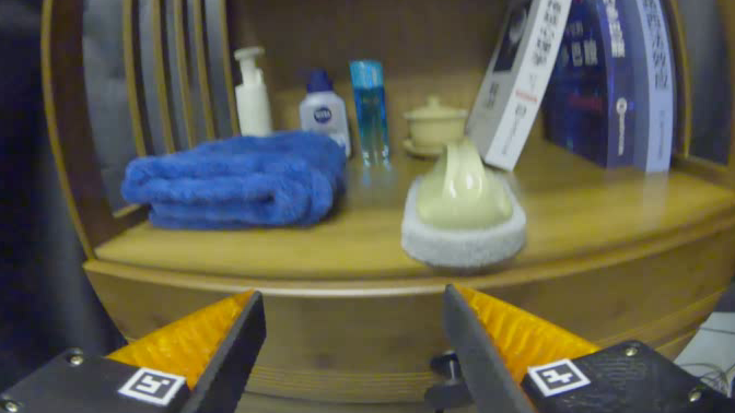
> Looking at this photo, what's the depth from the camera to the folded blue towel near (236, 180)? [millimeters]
240 millimeters
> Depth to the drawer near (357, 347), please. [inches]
8.0 inches
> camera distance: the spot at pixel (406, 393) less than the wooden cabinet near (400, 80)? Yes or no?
Yes
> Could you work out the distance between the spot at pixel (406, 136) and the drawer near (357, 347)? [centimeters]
37.6 centimeters
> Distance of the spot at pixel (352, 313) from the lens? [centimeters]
19.3 centimeters
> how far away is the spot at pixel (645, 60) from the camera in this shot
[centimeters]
23.1 centimeters
